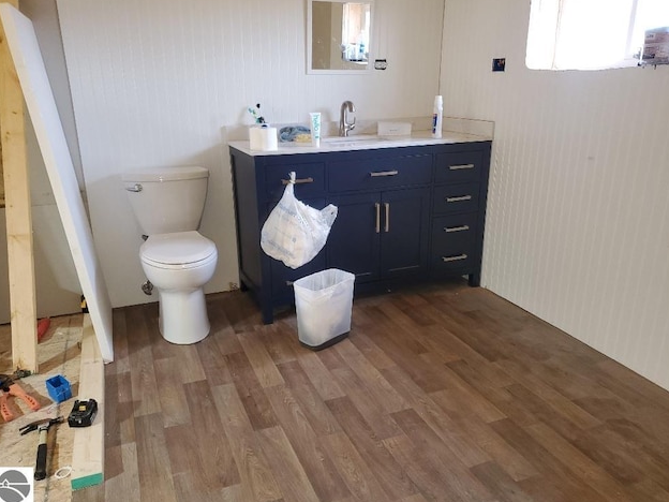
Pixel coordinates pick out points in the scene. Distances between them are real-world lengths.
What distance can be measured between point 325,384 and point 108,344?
1.01m

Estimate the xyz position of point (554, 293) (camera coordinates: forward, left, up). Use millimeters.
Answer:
(2675, -1121, -215)

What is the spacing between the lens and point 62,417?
1977 mm

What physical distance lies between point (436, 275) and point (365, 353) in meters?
0.85

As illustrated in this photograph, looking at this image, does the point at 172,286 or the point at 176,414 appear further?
the point at 172,286

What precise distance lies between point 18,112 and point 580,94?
8.02ft

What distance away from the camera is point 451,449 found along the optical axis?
1.83 m

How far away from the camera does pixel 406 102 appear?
3.27m

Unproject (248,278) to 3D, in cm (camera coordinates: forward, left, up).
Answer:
(295, 49, -15)

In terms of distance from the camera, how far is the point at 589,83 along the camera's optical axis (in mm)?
2331

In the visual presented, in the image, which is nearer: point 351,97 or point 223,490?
point 223,490

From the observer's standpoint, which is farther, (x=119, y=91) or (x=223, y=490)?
(x=119, y=91)

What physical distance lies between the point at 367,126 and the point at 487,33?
2.73 feet

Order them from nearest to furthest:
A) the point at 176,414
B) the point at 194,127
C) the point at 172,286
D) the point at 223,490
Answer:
the point at 223,490 → the point at 176,414 → the point at 172,286 → the point at 194,127

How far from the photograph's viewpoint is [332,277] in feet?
8.68

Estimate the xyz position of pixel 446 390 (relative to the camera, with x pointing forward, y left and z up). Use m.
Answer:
(2.17, -0.46, -0.58)

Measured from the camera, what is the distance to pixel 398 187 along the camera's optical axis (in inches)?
111

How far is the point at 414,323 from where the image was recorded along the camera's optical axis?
275 cm

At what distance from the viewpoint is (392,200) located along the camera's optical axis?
2.83 metres

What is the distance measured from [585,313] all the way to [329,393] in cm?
130

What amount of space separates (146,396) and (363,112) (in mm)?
2009

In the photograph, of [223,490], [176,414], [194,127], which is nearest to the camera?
[223,490]

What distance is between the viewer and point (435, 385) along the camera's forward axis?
220 centimetres
